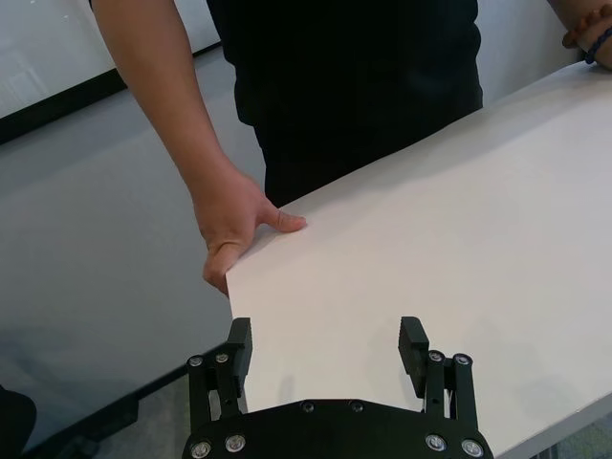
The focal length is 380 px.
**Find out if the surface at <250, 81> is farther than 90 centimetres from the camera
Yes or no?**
No

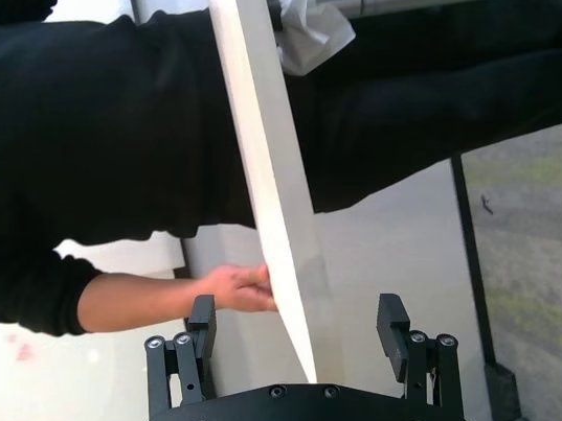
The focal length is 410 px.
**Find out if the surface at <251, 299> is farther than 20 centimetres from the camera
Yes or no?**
Yes

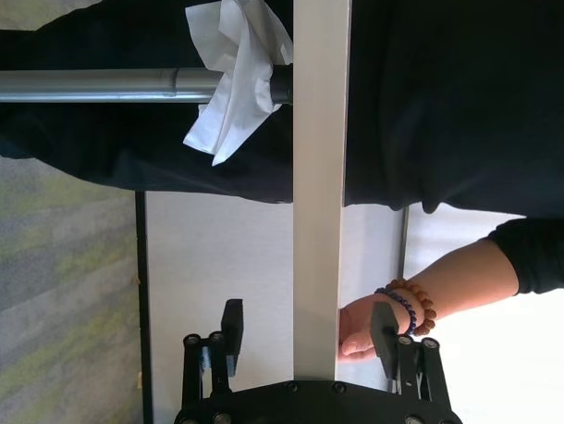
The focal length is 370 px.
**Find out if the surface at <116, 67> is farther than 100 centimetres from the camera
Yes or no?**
No

